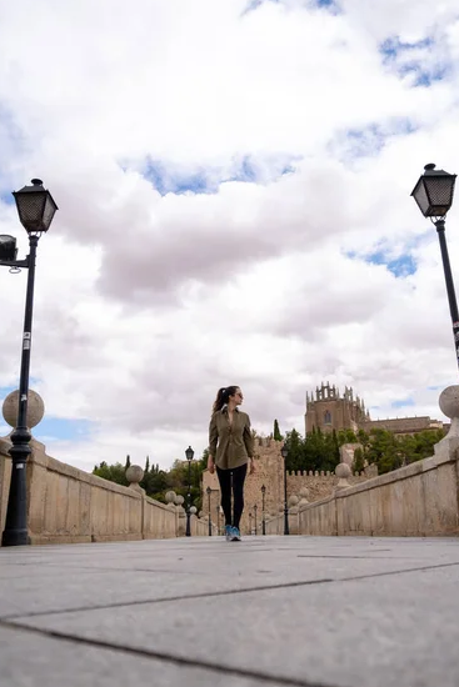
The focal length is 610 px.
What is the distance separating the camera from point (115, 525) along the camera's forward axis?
11978mm

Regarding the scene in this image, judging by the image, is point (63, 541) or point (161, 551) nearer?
point (161, 551)

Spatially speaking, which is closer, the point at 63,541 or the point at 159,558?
the point at 159,558

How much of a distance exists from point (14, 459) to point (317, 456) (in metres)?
72.1

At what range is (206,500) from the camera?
65.3m

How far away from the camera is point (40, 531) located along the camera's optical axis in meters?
7.78

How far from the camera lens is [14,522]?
665cm

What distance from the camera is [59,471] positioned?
8613 mm

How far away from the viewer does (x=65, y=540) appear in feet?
28.1

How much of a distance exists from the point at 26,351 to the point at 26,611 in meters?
6.70

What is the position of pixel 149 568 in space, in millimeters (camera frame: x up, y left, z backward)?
(-899, 318, -2449)

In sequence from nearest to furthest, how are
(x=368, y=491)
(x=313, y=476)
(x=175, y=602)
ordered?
(x=175, y=602)
(x=368, y=491)
(x=313, y=476)

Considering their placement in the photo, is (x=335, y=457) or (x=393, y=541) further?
(x=335, y=457)

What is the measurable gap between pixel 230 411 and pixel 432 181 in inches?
149

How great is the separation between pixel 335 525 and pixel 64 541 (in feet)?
26.3

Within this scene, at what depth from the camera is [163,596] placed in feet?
4.82

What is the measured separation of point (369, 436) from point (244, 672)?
80296 millimetres

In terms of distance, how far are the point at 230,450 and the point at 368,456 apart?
207 ft

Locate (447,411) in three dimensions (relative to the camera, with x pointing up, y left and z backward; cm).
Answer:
(-90, -287, -807)

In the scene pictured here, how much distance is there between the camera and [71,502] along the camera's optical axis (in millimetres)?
9154

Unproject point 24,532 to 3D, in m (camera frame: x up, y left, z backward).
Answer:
(-2.06, 2.23, -6.71)

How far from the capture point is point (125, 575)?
2134 mm

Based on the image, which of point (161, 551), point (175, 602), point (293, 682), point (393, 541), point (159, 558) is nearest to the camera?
point (293, 682)
